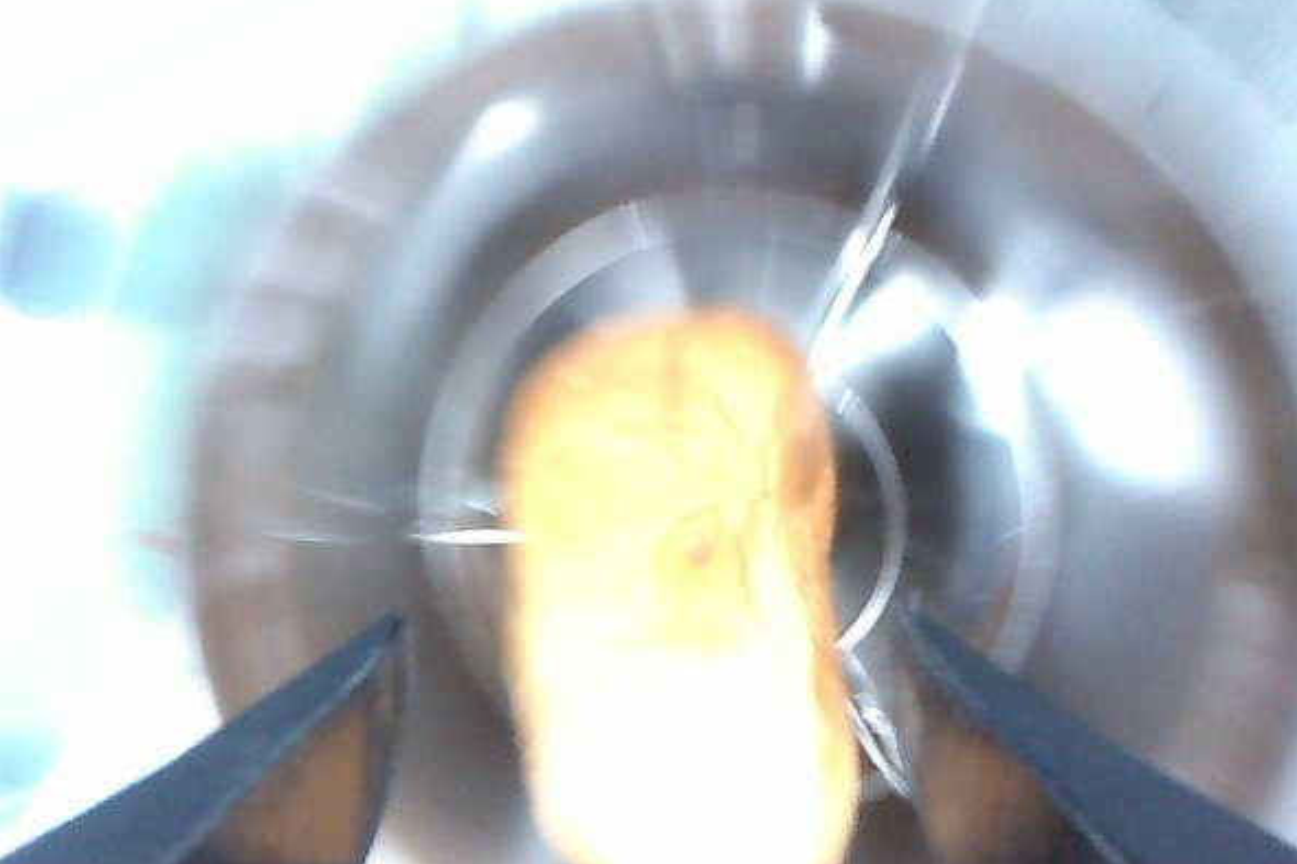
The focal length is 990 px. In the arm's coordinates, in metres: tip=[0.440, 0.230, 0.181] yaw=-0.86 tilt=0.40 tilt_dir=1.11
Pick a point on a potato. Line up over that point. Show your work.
Potato: pixel (680, 612)
Going straight down, the gripper lands at: (667, 628)
Offset right in the image: about 0.002 m
Offset up in the image: about 0.002 m
Image right, in the arm's axes = (cos(yaw), sin(yaw)) = (cos(-0.86), sin(-0.86)) = (0.652, -0.758)
Image up, in the arm's axes = (-sin(yaw), cos(yaw)) = (0.758, 0.652)
Move = offset right * image right + offset up * image up = 0.002 * (0.652, -0.758) + 0.002 * (0.758, 0.652) = (0.003, 0.000) m
Goal = tip + move = (0.440, 0.230) + (0.003, 0.000) = (0.443, 0.230) m
Distance to move = sqrt(0.003^2 + 0.000^2) = 0.003 m
Lined up to begin with (within 0.02 m)? 0.003 < 0.02, so yes
